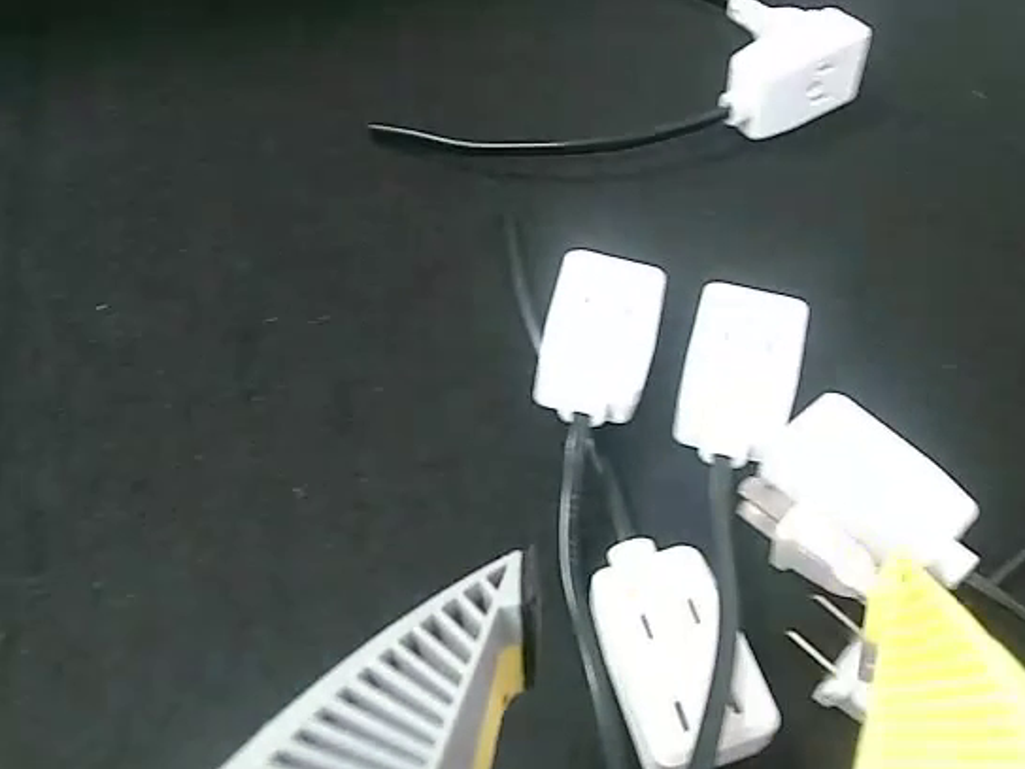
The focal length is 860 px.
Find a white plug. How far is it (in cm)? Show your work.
Pixel: (604, 310)
Endpoints: (543, 326), (651, 353)
Apparent size = sqrt((651 - 543)**2 + (353 - 326)**2) = 111 px
Real size ~ 3.1 cm
Depth = focal length * real size / apparent size = 860 * 3.1 / 111 = 24.0 cm
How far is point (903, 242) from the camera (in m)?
0.289
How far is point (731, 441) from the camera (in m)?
0.229
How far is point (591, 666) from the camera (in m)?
0.208
